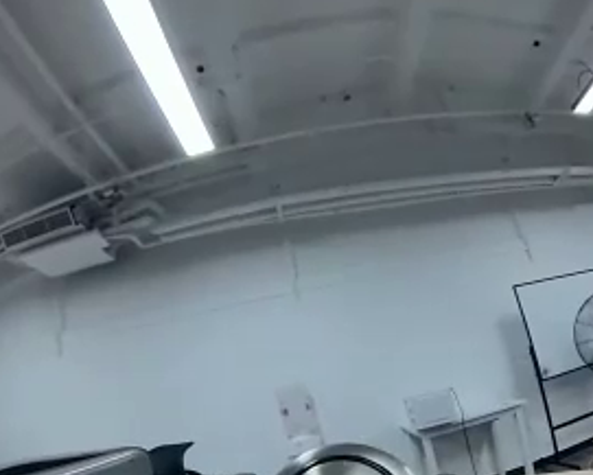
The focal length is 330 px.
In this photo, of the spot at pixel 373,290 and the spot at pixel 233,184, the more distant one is the spot at pixel 233,184.
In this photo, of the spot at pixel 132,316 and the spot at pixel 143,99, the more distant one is the spot at pixel 132,316.
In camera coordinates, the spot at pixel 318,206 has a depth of 9 feet.
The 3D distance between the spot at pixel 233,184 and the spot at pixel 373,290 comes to 6 feet.
